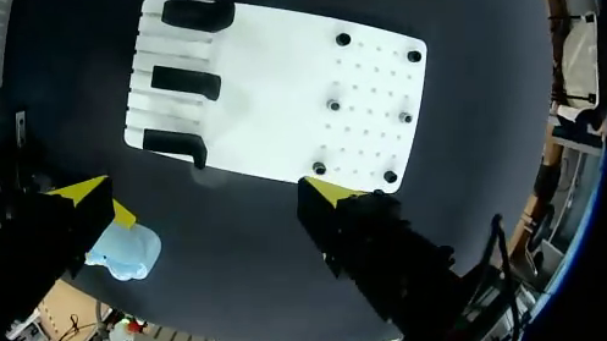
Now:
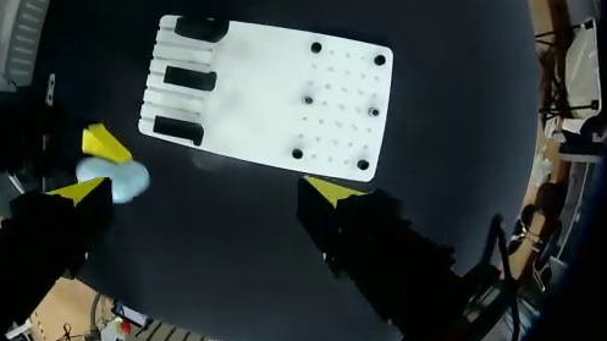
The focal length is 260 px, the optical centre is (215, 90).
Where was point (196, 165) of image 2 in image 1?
[195, 181]
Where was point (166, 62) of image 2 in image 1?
[153, 59]
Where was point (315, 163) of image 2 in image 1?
[339, 177]
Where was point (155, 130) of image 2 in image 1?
[145, 144]
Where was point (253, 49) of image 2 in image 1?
[266, 40]
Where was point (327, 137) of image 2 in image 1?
[353, 147]
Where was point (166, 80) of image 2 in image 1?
[155, 83]
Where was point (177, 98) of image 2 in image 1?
[169, 103]
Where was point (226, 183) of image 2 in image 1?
[234, 201]
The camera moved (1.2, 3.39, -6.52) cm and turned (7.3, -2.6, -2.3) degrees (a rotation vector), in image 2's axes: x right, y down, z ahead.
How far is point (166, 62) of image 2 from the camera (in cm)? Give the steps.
Same point in image 1: (153, 59)
Lens distortion: small
Corrected for the turn = (153, 59) rotated by (-7.3, 2.6, 2.3) degrees = (166, 90)
Parallax in y = 90 - 62 = 28 px
Pixels from centre = 90 - 90 = 0 px
Depth = (focal length * move down - pixels from centre * move ahead) / parallax = (260 * 3.39 - 0 * (-6.52)) / 28 = (881.4 - 0) / 28 = 881.4 / 28 = 31.5 cm
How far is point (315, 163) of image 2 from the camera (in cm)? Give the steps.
Same point in image 1: (339, 177)
Lens distortion: too large to triangulate
Depth ~ 26.6 cm
